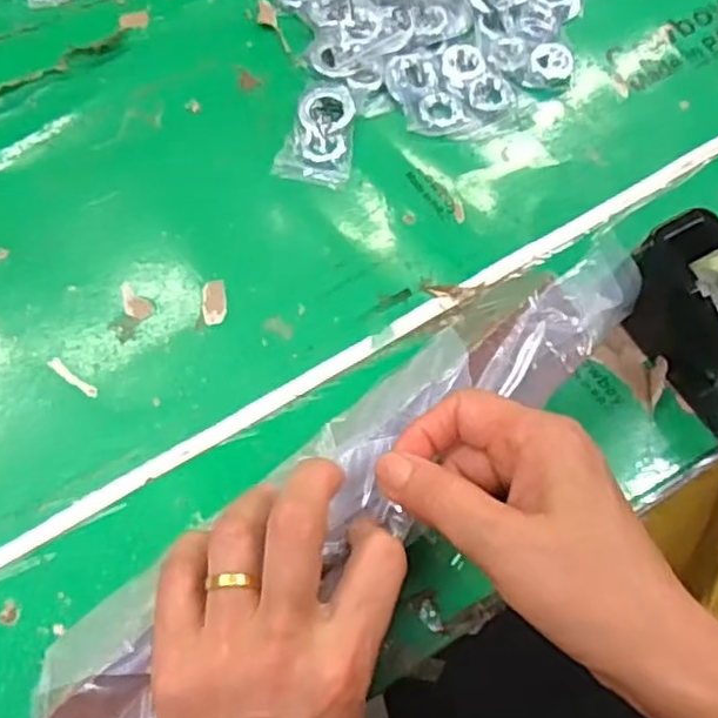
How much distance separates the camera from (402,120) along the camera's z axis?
0.497 metres

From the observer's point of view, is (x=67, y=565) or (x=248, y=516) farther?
(x=67, y=565)

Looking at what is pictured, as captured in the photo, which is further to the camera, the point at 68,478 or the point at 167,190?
the point at 167,190

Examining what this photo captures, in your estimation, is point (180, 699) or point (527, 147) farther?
point (527, 147)

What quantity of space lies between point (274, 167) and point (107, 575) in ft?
0.862

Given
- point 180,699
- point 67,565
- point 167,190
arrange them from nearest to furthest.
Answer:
point 180,699 < point 67,565 < point 167,190

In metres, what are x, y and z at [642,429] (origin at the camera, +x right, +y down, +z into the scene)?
(0.154, 0.039, 0.426)

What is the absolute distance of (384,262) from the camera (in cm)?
46.0

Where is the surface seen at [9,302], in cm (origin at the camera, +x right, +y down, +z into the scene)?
(-20.6, -3.3, 44.2)

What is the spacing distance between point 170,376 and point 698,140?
359mm

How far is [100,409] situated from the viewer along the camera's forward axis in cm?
42.1

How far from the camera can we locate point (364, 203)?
473 millimetres

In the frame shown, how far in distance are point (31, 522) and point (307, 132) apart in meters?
0.284

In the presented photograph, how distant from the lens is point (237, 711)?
26.4cm

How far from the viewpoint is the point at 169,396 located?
42.4 cm

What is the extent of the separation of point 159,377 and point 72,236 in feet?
0.365

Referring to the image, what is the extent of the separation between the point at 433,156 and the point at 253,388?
189 millimetres

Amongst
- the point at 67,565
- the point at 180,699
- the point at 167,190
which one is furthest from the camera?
the point at 167,190

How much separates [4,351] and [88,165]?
13.5cm

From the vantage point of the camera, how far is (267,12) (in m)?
0.527

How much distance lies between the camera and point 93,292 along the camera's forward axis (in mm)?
450

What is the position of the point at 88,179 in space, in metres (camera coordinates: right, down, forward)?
(-0.171, -0.114, 0.478)

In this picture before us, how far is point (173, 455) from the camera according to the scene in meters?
0.412
